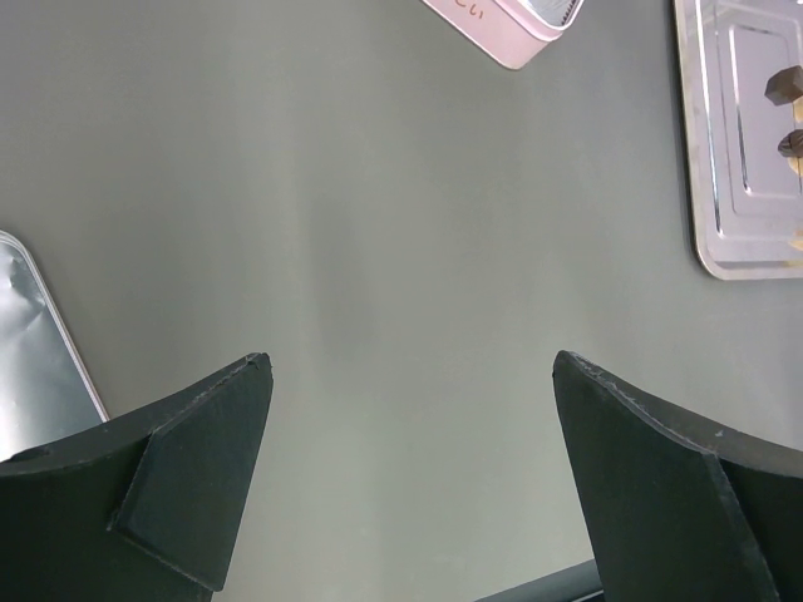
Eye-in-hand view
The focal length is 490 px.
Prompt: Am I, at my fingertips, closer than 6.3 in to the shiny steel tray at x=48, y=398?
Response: no

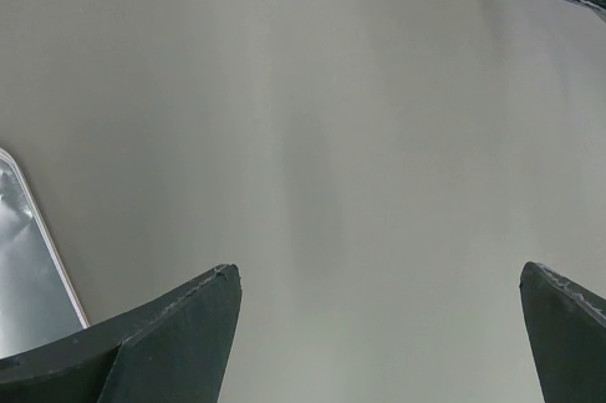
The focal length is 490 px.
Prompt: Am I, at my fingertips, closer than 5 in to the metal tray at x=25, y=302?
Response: no

